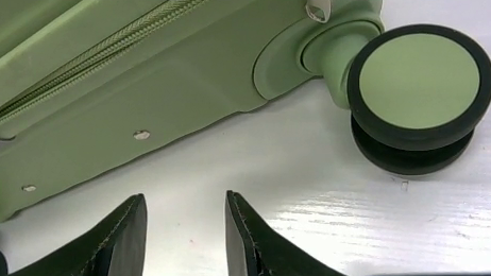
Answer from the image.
Is pulling the luggage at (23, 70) to the left in the photo a way to move it away from the wheel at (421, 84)?
=> yes
From the camera's view, to catch the luggage before it topples sideways into the wheel, put the support on its right or left side?
=> right
